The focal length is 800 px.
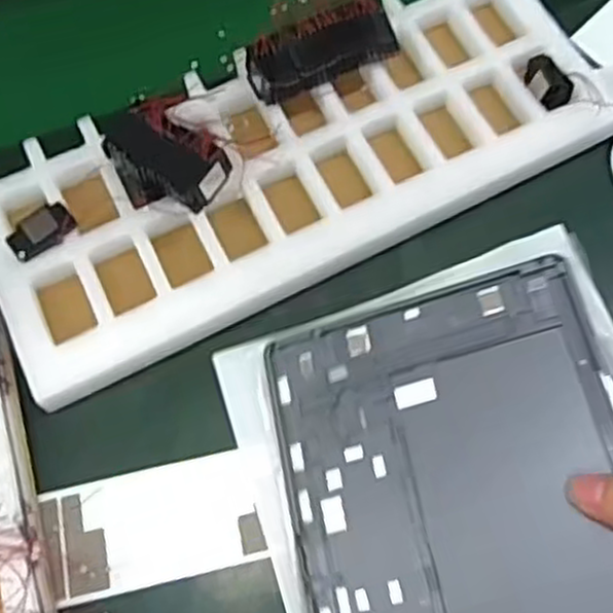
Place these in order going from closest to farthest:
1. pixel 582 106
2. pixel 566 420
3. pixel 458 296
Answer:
pixel 566 420, pixel 458 296, pixel 582 106

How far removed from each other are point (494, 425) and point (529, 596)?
0.078m

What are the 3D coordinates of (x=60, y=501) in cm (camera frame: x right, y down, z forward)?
(-12.8, 10.1, 41.9)

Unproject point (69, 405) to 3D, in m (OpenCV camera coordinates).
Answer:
(-0.128, 0.053, 0.434)

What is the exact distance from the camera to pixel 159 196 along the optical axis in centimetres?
45.6

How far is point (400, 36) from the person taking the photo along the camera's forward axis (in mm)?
498

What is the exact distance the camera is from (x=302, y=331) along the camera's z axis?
43.6cm

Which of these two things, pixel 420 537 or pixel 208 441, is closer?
pixel 420 537

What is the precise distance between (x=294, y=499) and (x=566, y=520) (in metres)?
0.133

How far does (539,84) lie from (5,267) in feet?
1.078

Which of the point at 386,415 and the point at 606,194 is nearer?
the point at 386,415

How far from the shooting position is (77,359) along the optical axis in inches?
16.84

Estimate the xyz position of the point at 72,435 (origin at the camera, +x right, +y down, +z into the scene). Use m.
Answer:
(-0.125, 0.069, 0.430)

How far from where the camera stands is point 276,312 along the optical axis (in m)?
0.455

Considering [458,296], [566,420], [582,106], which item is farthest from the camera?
[582,106]

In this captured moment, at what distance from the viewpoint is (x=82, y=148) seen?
0.471m

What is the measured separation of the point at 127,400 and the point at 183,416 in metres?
0.032

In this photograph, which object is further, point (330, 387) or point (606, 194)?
point (606, 194)

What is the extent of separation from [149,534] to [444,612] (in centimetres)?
15.1

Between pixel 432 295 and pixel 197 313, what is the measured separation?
0.421 feet

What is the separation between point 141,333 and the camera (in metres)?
0.435

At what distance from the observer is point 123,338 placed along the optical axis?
1.425 ft

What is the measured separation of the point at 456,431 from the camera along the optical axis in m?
0.396
